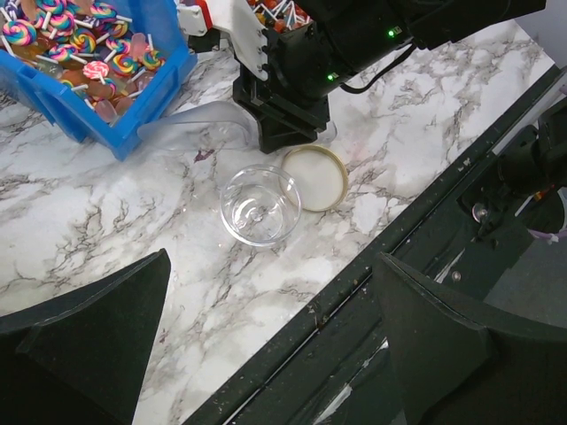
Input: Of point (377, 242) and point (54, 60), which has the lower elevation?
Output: point (377, 242)
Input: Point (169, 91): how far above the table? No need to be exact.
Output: about 3 centimetres
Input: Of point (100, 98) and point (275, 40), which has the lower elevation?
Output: point (100, 98)
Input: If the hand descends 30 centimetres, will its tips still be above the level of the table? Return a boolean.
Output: false
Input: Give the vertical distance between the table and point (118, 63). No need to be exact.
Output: about 4 centimetres
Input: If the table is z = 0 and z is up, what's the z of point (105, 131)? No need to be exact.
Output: about 7 centimetres
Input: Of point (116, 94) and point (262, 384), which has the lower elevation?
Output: point (262, 384)
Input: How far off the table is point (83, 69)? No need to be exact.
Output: about 4 centimetres
